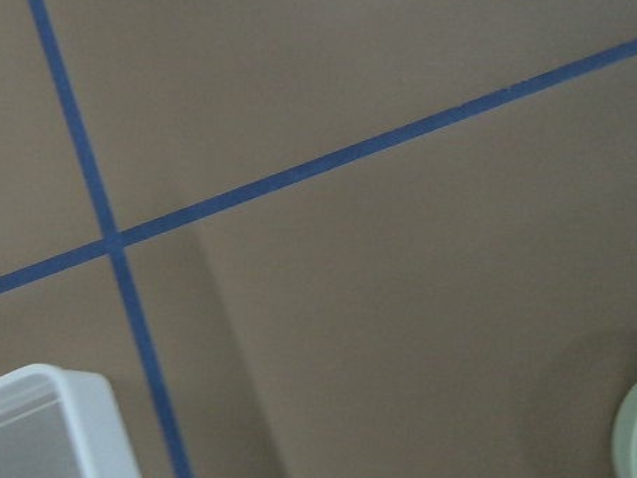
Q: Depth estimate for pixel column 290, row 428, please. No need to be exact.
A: about 15 inches
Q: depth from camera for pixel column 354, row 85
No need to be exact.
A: about 17 inches
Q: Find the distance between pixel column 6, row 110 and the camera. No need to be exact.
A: about 16 inches
